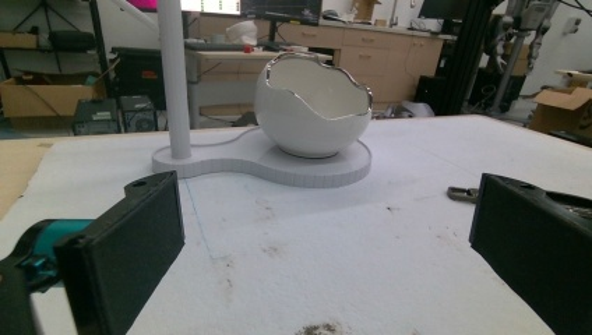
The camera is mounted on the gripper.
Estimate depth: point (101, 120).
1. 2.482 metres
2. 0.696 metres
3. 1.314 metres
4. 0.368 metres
3
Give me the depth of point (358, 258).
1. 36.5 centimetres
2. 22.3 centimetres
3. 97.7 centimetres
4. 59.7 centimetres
2
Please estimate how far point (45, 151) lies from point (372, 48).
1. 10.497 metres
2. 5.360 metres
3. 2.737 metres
3
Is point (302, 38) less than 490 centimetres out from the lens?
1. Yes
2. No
1
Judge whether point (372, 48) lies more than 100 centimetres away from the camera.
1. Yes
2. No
1
